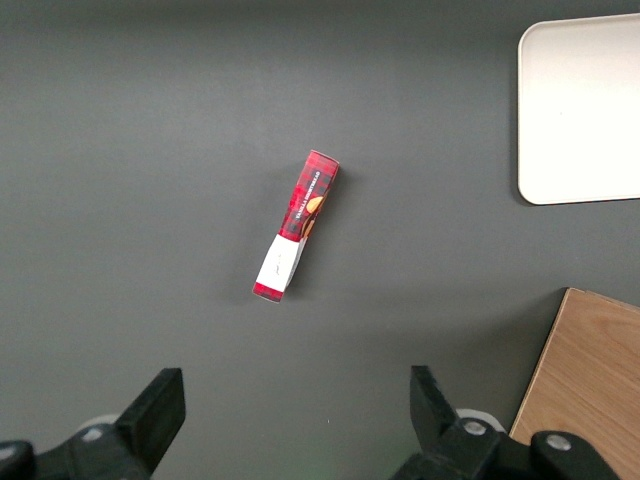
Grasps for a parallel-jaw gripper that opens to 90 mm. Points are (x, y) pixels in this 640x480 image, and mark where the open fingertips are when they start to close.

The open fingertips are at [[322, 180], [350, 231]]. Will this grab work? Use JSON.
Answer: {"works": false, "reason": "finger_hits_object"}

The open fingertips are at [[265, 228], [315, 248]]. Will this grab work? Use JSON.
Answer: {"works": true}

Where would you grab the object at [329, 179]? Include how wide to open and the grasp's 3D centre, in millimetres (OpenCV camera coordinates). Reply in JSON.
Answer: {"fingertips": [[277, 219], [314, 235]], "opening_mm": 57, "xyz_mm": [-38, -25, 551]}

